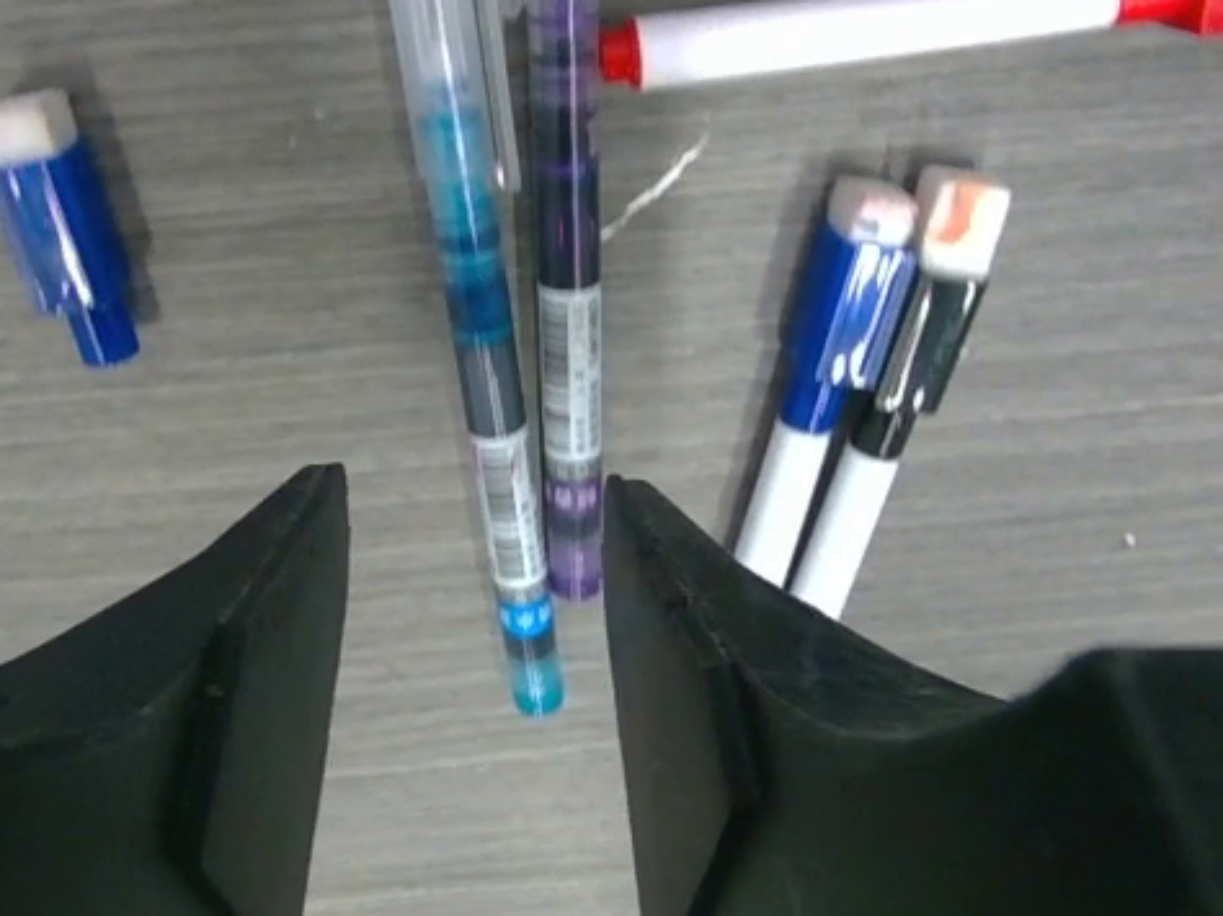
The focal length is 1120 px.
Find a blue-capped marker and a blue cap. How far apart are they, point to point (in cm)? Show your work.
Blue-capped marker: at (834, 321), depth: about 16.8 cm
Blue cap: at (58, 230), depth: about 15.5 cm
Difference across the image: about 11.3 cm
Depth difference = 16.8 - 15.5 = 1.3 cm
Straight-line distance = sqrt(difference across the image^2 + depth difference^2) = sqrt(11.3^2 + 1.3^2) = 11.4 cm
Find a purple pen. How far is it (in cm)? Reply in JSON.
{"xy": [568, 236], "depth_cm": 16.3}
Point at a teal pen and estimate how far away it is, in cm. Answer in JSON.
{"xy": [476, 298], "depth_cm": 16.8}
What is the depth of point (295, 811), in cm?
10.8
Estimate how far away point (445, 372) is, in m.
0.183
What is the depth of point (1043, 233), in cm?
17.6
